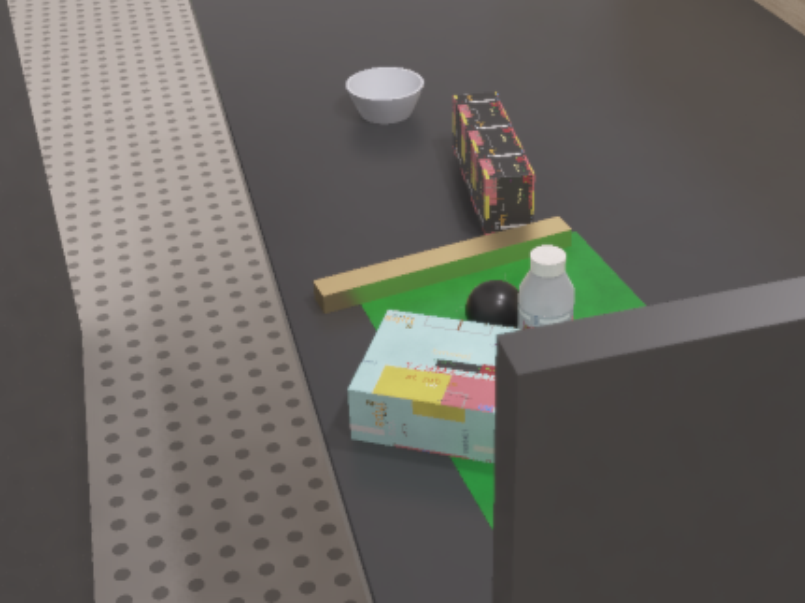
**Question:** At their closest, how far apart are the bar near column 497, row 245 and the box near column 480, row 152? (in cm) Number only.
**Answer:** 1.2

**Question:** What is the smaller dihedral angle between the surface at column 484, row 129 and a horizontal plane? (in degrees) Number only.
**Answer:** 0

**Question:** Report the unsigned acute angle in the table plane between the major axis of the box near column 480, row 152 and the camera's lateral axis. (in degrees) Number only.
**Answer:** 83

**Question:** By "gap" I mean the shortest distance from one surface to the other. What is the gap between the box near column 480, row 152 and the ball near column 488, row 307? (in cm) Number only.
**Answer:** 14.3

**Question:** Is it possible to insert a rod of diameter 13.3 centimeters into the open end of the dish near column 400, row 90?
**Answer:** no

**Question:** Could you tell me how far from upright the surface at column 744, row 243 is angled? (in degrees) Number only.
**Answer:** 90

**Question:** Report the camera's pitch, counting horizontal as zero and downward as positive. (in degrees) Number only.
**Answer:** 35

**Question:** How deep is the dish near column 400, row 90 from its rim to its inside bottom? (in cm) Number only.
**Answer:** 3.9

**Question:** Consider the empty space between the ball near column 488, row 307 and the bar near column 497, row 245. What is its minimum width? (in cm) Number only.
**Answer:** 7.4

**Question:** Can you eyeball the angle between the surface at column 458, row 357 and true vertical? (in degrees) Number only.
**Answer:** 90

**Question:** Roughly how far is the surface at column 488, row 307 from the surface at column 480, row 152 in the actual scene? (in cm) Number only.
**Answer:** 25.0

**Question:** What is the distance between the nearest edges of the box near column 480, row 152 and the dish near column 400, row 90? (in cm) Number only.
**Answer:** 8.7

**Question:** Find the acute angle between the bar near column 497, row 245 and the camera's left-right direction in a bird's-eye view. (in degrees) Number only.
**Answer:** 23

